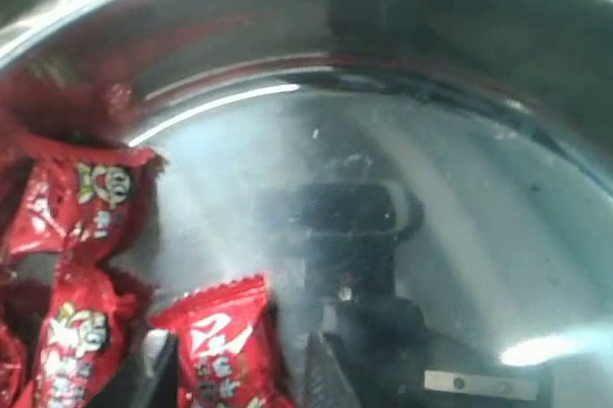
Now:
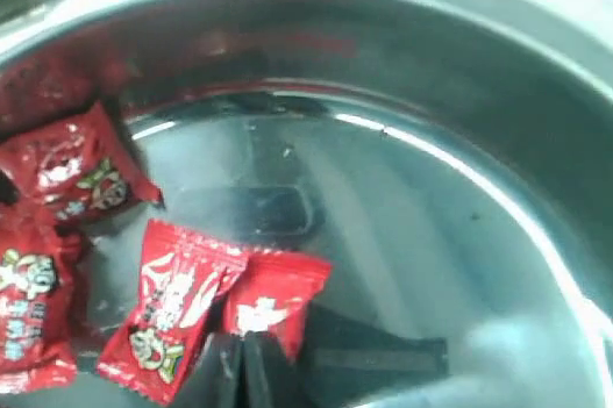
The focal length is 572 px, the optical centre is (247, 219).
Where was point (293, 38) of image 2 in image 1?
[314, 6]
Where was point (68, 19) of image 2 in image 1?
[74, 8]
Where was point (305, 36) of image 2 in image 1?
[326, 1]
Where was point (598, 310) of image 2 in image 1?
out of view
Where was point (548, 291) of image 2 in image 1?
out of view
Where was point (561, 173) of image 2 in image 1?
out of view
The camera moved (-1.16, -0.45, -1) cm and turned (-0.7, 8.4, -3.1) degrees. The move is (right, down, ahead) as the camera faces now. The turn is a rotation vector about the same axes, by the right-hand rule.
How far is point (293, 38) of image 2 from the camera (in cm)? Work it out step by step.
Same point in image 1: (314, 6)
Lens distortion: small
Without the rotation = (314, 6) rotated by (0.7, -8.4, 3.1) degrees = (242, 1)
Parallax in x = 242 - 293 = -51 px
Pixels from centre = 242 - 247 = -5 px
Depth = (focal length · move right - pixels from centre · move ahead) / parallax = (572 · (-1.16) - (-5) · (-1)) / (-51) = (-663.52 - 5) / (-51) = -668.52 / (-51) = 13.1 cm
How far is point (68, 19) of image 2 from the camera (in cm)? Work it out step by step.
Same point in image 1: (74, 8)
Lens distortion: small
Without the rotation = (74, 8) rotated by (0.7, -8.4, 3.1) degrees = (-11, -24)
Parallax in x = -11 - 68 = -79 px
Pixels from centre = -11 - 247 = -258 px
Depth = (focal length · move right - pixels from centre · move ahead) / parallax = (572 · (-1.16) - (-258) · (-1)) / (-79) = (-663.52 - 258) / (-79) = -921.52 / (-79) = 11.7 cm
